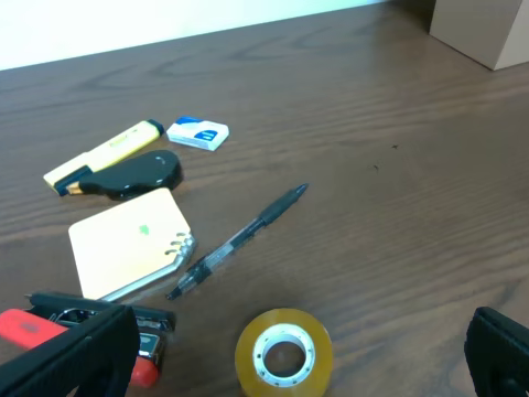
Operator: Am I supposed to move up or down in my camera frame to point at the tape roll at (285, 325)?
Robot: down
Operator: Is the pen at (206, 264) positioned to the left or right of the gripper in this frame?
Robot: left
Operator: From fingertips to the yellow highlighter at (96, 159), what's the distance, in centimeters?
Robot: 31.0 centimeters
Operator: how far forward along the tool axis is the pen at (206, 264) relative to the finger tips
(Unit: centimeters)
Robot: 14.1 centimeters
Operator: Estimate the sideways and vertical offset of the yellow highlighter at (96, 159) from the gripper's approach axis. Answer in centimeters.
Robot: 18.9 centimeters left / 4.0 centimeters down
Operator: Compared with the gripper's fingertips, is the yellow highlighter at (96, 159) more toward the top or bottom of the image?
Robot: top
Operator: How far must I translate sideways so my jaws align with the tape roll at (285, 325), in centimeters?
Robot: 0.8 centimeters left
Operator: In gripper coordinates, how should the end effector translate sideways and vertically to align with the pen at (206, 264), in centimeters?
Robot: 6.7 centimeters left / 8.4 centimeters down
